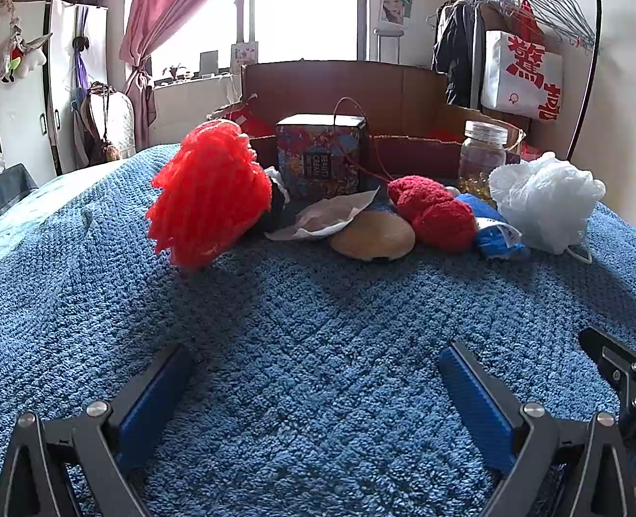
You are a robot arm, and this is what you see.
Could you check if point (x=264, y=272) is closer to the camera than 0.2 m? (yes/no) Yes.
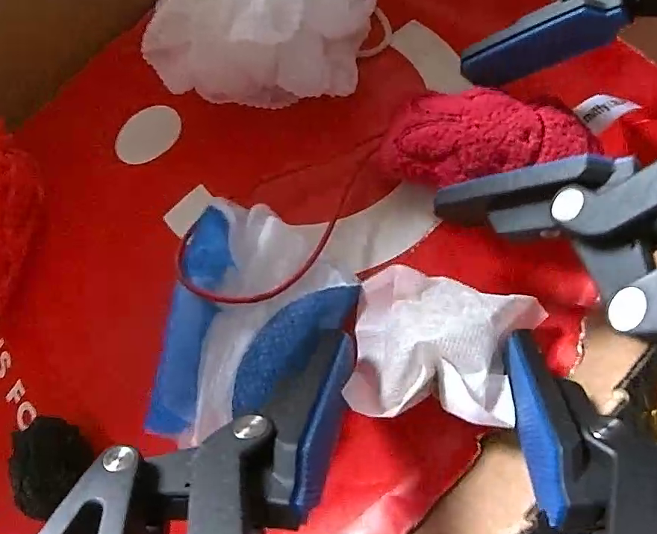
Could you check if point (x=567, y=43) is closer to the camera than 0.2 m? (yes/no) Yes.
